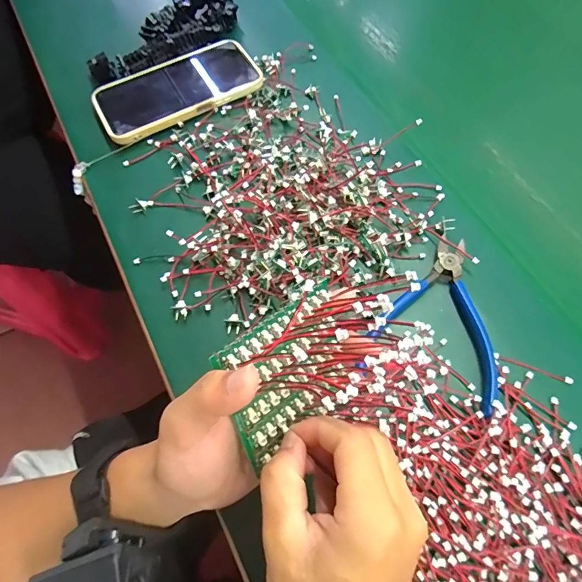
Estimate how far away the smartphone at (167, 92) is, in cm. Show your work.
Opposite edges: (100, 122), (251, 57)
True span across the line of sight ≈ 16.9 cm
Apparent span = √((251 - 100)² + (122 - 57)²) = 164 px
Focal length ≈ 410 px
Depth = focal length × true span / apparent span = 410 × 16.9 / 164 = 42.2 cm
